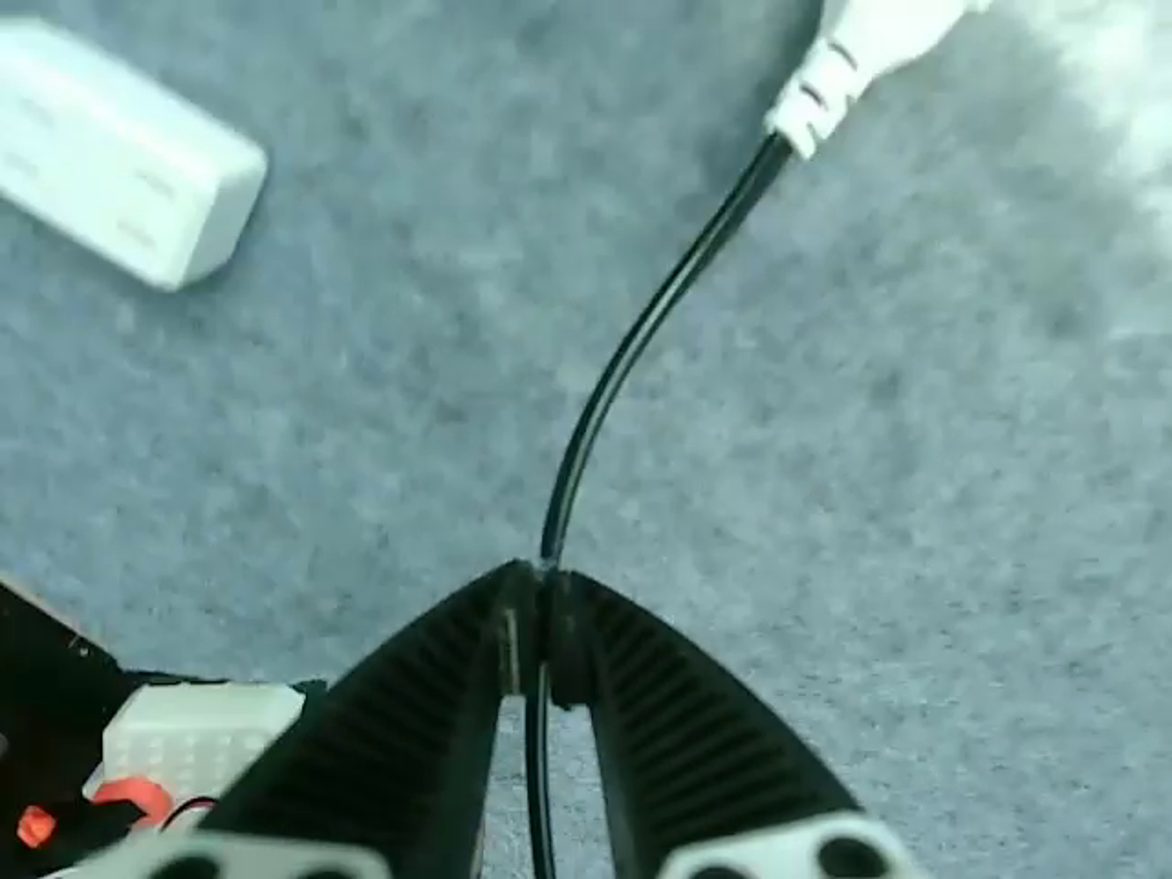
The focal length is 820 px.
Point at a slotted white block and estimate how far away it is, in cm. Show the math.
Pixel: (119, 174)
Edges: (60, 230), (150, 79)
Apparent size = sqrt((150 - 60)**2 + (230 - 79)**2) = 176 px
Physical size ~ 3.1 cm
Distance from the camera = focal length * physical size / apparent size = 820 * 3.1 / 176 = 14.4 cm
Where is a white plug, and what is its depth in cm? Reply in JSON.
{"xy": [861, 48], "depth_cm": 13.4}
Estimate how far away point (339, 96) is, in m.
0.15
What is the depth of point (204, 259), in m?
0.15
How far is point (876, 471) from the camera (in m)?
0.18
